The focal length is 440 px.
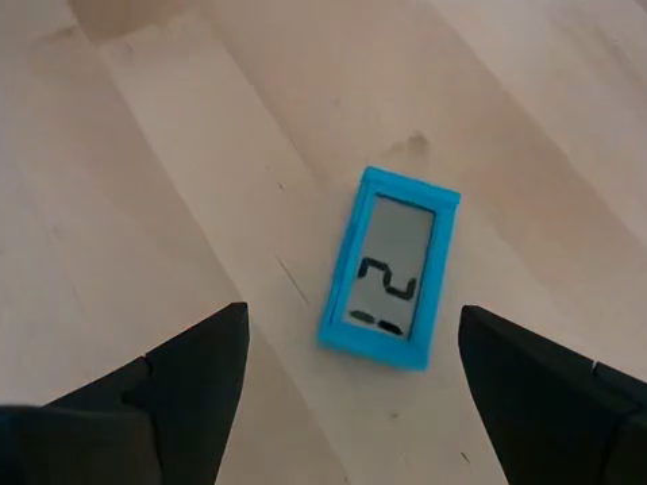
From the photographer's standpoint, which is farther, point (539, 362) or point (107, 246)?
point (107, 246)

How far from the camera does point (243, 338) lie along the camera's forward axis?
3.85 inches

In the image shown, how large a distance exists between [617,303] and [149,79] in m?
0.209

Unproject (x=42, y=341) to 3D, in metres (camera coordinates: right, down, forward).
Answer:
(-0.094, 0.033, 0.142)

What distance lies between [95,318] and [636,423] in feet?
0.489

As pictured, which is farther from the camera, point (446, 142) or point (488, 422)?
point (446, 142)

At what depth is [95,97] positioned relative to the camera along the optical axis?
177 mm

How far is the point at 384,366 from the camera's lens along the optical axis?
0.151 metres

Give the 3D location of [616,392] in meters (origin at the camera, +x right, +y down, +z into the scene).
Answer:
(0.043, 0.022, 0.064)

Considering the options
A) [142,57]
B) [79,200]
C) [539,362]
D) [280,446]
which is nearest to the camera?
[539,362]

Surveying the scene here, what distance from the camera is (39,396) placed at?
0.447ft

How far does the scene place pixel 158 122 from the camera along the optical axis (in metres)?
0.176

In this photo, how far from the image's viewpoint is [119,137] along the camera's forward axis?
0.563ft

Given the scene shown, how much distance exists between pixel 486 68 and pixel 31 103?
7.77 inches

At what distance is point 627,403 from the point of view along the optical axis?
61 millimetres

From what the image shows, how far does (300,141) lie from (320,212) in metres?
0.033

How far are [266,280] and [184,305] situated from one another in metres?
0.030

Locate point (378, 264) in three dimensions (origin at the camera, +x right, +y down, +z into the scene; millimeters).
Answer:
(19, 7, 150)

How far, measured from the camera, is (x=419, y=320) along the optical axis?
0.471ft

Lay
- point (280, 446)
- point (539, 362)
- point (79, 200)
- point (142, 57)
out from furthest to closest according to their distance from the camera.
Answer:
1. point (142, 57)
2. point (79, 200)
3. point (280, 446)
4. point (539, 362)

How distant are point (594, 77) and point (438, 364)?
15.8 cm

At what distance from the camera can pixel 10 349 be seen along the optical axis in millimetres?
140

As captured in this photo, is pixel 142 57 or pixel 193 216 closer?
pixel 193 216
